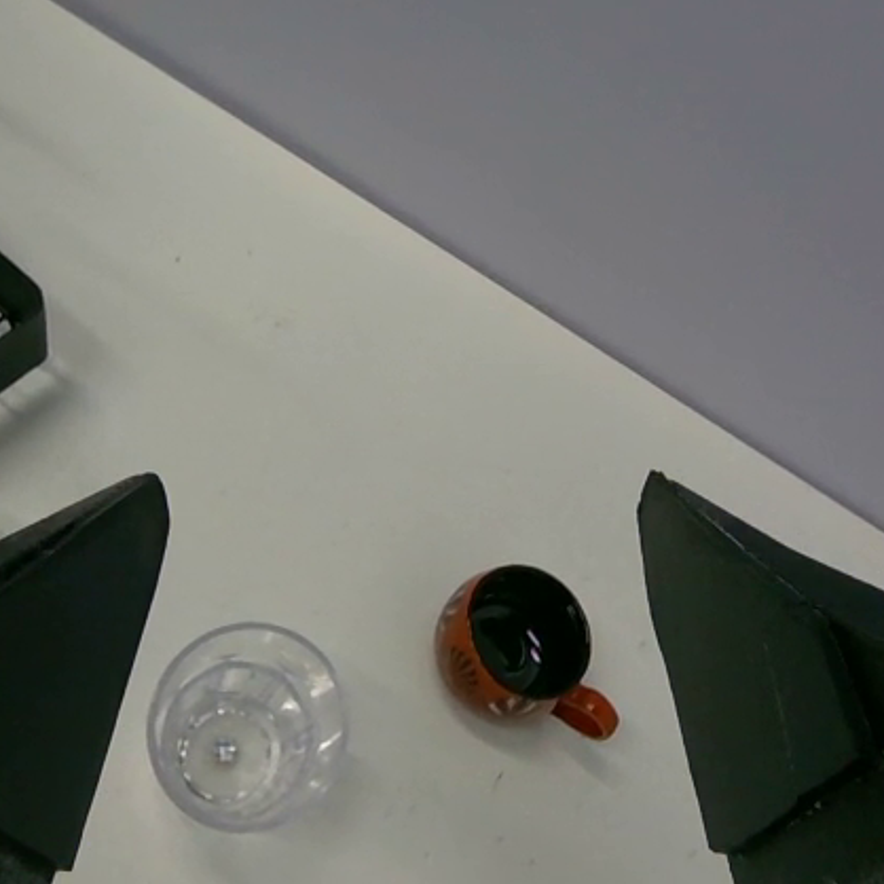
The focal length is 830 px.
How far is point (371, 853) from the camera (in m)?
0.415
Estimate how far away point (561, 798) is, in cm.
46.2
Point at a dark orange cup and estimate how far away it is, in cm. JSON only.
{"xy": [512, 631], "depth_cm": 48.3}
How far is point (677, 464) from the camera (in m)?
0.620
